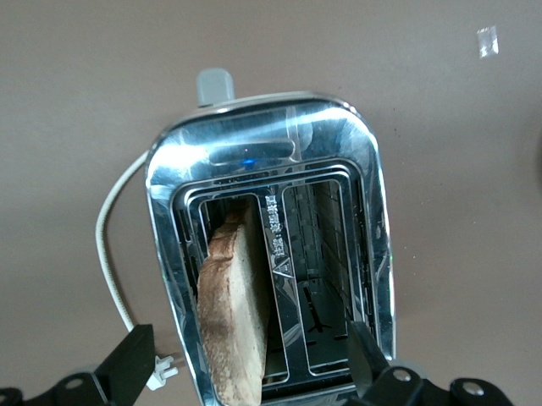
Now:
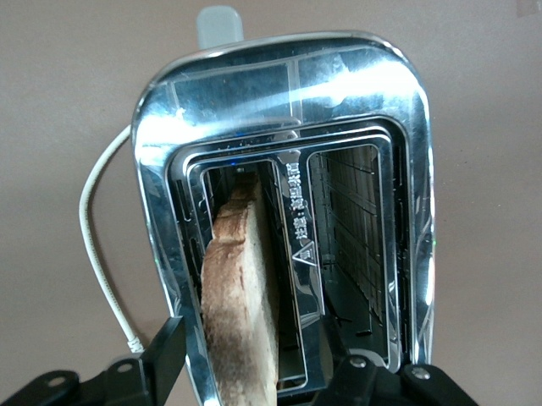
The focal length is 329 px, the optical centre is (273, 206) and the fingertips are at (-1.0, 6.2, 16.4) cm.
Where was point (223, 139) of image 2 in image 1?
[215, 178]
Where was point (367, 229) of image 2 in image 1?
[339, 247]
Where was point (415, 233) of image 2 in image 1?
[373, 250]
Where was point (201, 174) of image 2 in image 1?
[199, 205]
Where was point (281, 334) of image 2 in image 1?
[270, 338]
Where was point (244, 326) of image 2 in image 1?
[230, 323]
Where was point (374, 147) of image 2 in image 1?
[336, 182]
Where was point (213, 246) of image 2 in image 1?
[208, 262]
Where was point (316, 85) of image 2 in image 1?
[287, 136]
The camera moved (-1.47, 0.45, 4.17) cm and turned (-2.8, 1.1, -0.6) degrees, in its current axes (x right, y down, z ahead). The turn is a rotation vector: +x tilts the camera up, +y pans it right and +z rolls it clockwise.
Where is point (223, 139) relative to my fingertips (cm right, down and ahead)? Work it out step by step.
Match in image 1: (215, 178)
Lens distortion: small
Corrected for the turn = (215, 178) rotated by (2.8, -1.1, 0.6) degrees = (209, 161)
Disparity in y = 161 − 139 = 22 px
Pixels from centre = 161 − 206 = -45 px
Depth = (focal length × move down − pixels from centre × move ahead) / disparity = (329 × 0.45 − (-45) × 4.17) / 22 = (148.05 − (-187.65)) / 22 = 335.7 / 22 = 15.3 cm
Right of the camera = (x − centre x) × depth / focal length = (223 − 273) × 15.3 / 329 = -2.3 cm
Down from the camera = (y − centre y) × depth / focal length = (139 − 206) × 15.3 / 329 = -3.1 cm
From the fingertips = (right, down, depth) − fingertips = (-2.3, -3.1, 15.3) − (-1.0, 6.2, 16.4) = (-1.3, -9.3, -1.1) cm
Would closing now pinch that exact spot? no
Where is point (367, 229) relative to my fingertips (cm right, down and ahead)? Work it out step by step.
Match in image 1: (339, 247)
Lens distortion: small
Corrected for the turn = (339, 247) rotated by (2.8, -1.1, 0.6) degrees = (332, 231)
Disparity in x = 332 − 367 = -35 px
Pixels from centre = 332 − 273 = 59 px
Depth = (focal length × move right − pixels from centre × move ahead) / disparity = (329 × (-1.47) − 59 × 4.17) / (-35) = (-483.63 − 246.03) / (-35) = -729.66 / (-35) = 20.8 cm
Right of the camera = (x − centre x) × depth / focal length = (367 − 273) × 20.8 / 329 = 5.9 cm
Down from the camera = (y − centre y) × depth / focal length = (229 − 206) × 20.8 / 329 = 1.5 cm
From the fingertips = (right, down, depth) − fingertips = (5.9, 1.5, 20.8) − (-1.0, 6.2, 16.4) = (6.9, -4.7, 4.4) cm
Would closing now pinch that exact spot? no
